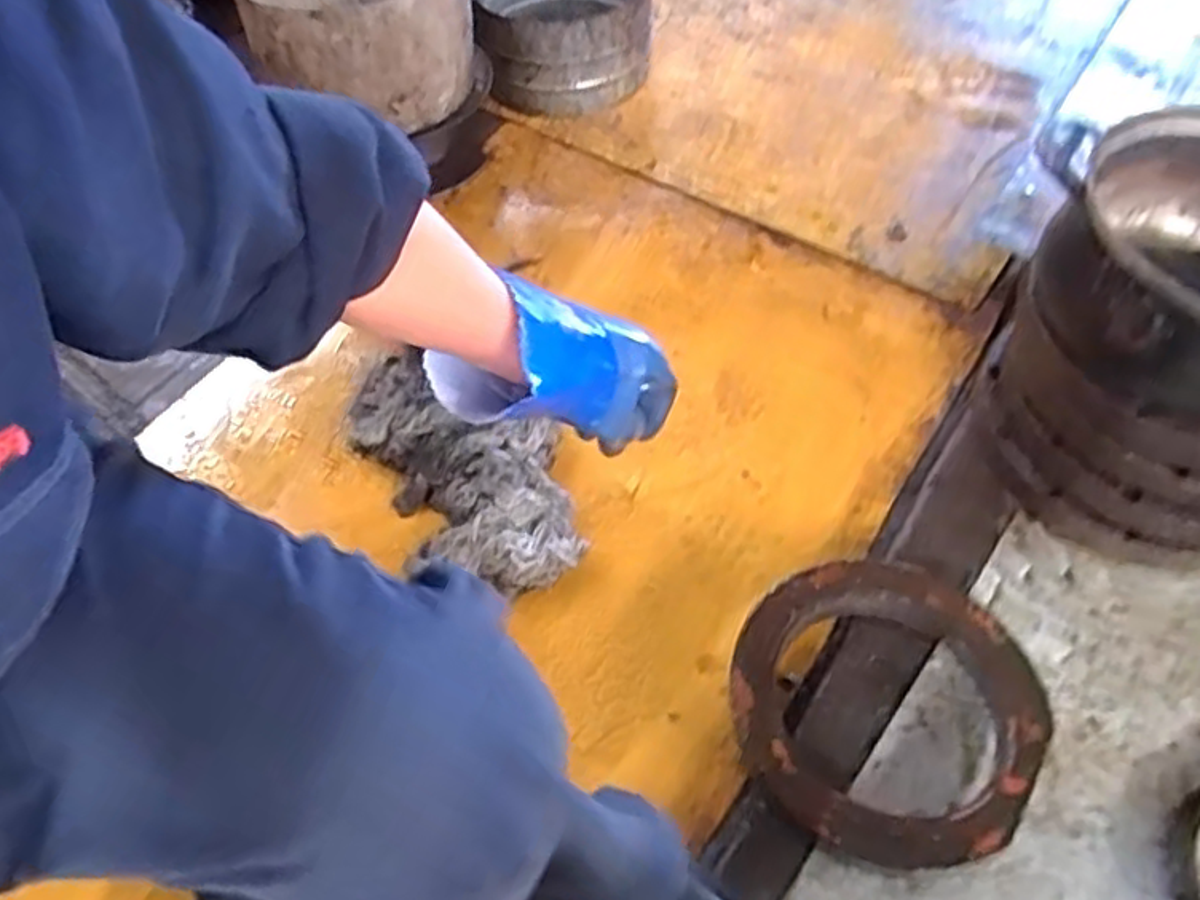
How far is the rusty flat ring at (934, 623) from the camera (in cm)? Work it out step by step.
Edges: (732, 714), (1053, 716)
Physical size: about 23.9 cm
Size in pixels = sqrt((1053 - 732)^2 + (716 - 714)^2) = 321 px
Focal length: about 900 px
Depth = focal length * physical size / size in pixels = 900 * 23.9 / 321 = 67.0 cm
